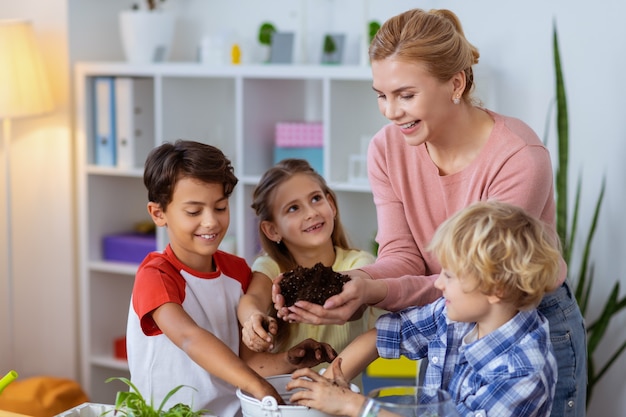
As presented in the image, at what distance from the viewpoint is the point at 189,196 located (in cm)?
200

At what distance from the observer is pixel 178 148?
204 centimetres

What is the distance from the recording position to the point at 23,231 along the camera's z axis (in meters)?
4.14

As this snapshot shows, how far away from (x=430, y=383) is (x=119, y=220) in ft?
8.71

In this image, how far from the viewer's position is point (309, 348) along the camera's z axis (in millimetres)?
1896

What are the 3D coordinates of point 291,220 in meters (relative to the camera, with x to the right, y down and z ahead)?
(-0.05, 0.03, 2.29)

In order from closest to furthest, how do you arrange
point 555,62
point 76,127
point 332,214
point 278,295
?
1. point 278,295
2. point 332,214
3. point 555,62
4. point 76,127

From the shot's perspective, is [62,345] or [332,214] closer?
[332,214]

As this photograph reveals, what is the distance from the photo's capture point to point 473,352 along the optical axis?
1654mm

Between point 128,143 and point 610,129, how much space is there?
1900 millimetres

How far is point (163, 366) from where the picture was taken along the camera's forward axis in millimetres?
1944

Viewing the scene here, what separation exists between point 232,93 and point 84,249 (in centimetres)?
92

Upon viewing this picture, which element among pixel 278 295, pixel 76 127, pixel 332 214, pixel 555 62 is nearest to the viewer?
pixel 278 295

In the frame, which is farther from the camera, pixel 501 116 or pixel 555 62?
pixel 555 62

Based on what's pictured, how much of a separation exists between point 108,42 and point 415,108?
2.56 m

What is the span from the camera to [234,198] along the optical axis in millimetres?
4012

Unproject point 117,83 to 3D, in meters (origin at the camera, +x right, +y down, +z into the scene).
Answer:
(-0.80, -0.51, 3.89)

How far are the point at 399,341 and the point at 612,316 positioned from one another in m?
1.90

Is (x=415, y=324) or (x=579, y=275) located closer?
(x=415, y=324)

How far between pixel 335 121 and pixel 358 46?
409mm

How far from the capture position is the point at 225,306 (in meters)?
2.04

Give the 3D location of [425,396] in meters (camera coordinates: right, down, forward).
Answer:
(0.16, 0.27, 1.38)

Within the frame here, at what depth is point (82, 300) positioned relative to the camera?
4.10 metres
